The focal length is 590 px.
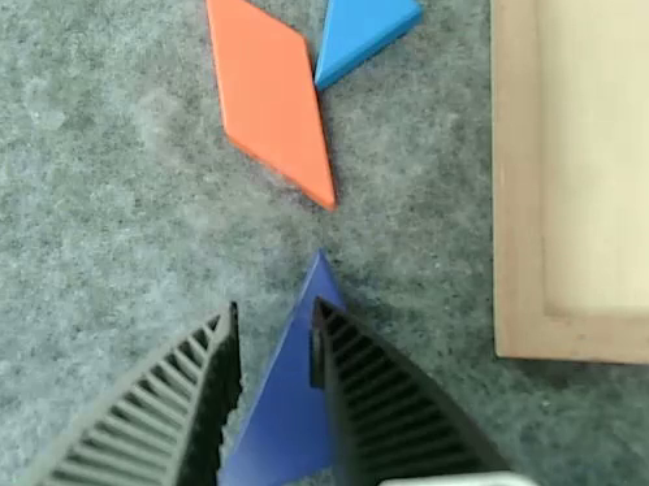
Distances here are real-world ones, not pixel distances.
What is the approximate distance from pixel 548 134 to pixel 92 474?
0.432 feet

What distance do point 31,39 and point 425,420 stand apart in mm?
157

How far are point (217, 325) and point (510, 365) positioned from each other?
0.237ft

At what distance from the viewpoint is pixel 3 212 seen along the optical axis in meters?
0.161

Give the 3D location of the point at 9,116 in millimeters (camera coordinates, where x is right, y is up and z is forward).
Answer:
(-91, 37, 168)

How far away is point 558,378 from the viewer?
14.3 cm

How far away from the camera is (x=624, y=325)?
0.445ft

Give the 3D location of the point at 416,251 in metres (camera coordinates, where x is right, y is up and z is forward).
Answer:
(0.024, -0.002, 0.152)

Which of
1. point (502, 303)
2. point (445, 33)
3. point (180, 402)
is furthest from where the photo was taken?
point (445, 33)

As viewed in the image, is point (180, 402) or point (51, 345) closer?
point (180, 402)

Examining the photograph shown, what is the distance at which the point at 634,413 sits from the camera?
14.0 cm

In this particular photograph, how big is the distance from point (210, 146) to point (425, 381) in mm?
92

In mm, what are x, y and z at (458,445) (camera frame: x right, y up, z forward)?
(20, -31, 90)

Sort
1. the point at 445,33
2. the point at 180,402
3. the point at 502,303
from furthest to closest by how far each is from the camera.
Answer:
the point at 445,33 → the point at 502,303 → the point at 180,402

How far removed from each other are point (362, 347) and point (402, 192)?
0.175 ft

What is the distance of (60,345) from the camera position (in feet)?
0.498

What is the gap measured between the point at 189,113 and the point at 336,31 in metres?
0.046

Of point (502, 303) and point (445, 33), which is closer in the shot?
point (502, 303)

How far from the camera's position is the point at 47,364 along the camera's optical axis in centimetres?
15.1

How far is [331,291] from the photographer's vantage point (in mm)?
145

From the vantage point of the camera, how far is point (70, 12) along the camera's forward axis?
0.572ft

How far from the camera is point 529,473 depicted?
13.8 centimetres

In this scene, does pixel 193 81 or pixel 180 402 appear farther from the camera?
pixel 193 81
